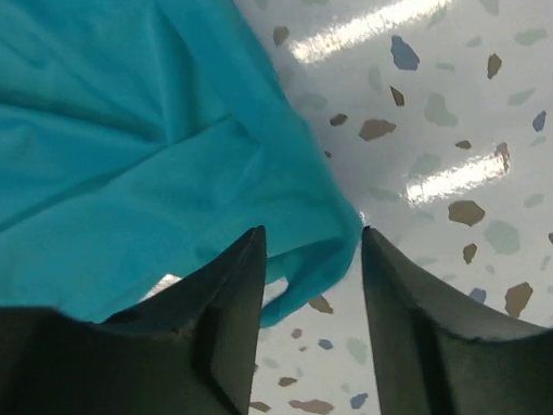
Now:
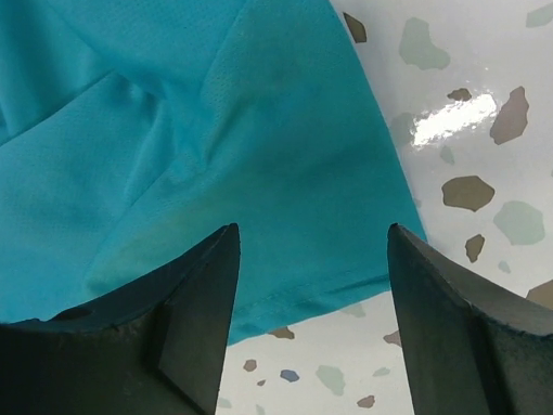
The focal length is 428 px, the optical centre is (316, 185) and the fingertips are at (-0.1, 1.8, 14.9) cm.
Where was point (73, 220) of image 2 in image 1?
[196, 202]
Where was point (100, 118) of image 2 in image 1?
[226, 140]
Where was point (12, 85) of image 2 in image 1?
[175, 113]
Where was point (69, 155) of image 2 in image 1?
[204, 161]
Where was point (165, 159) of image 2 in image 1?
[262, 175]
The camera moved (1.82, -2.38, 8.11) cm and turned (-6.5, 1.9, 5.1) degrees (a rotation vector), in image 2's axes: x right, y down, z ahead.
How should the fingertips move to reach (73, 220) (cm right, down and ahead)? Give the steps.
In image 1: (196, 202)
Lens distortion: small
With the camera's turn undone = (196, 202) rotated by (6.5, -1.9, -5.1) degrees = (180, 165)
Parallax in x = 180 − 73 = 107 px
Pixels from centre = 180 − 316 = -136 px
Depth = (focal length × move right − pixels from centre × move ahead) ÷ parallax = (428 × 1.82 − (-136) × 8.11) ÷ 107 = (778.96 − (-1102.96)) ÷ 107 = 1881.92 ÷ 107 = 17.6 cm
Right of the camera = (x − centre x) × depth ÷ focal length = (73 − 316) × 17.6 ÷ 428 = -10.0 cm
Down from the camera = (y − centre y) × depth ÷ focal length = (220 − 185) × 17.6 ÷ 428 = 1.4 cm
Offset = (right, down, depth) − fingertips = (-10.0, 1.4, 17.6) − (-0.1, 1.8, 14.9) = (-9.9, -0.4, 2.7) cm
If I closed now, would that point be between the fingertips? no
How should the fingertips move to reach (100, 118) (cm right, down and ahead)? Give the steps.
In image 1: (226, 140)
Lens distortion: small
With the camera's turn undone = (226, 140) rotated by (6.5, -1.9, -5.1) degrees = (203, 99)
Parallax in x = 203 − 100 = 103 px
Pixels from centre = 203 − 316 = -113 px
Depth = (focal length × move right − pixels from centre × move ahead) ÷ parallax = (428 × 1.82 − (-113) × 8.11) ÷ 103 = (778.96 − (-916.43)) ÷ 103 = 1695.39 ÷ 103 = 16.5 cm
Right of the camera = (x − centre x) × depth ÷ focal length = (100 − 316) × 16.5 ÷ 428 = -8.3 cm
Down from the camera = (y − centre y) × depth ÷ focal length = (118 − 185) × 16.5 ÷ 428 = -2.6 cm
Offset = (right, down, depth) − fingertips = (-8.3, -2.6, 16.5) − (-0.1, 1.8, 14.9) = (-8.2, -4.4, 1.6) cm
If I closed now, would that point be between the fingertips? no
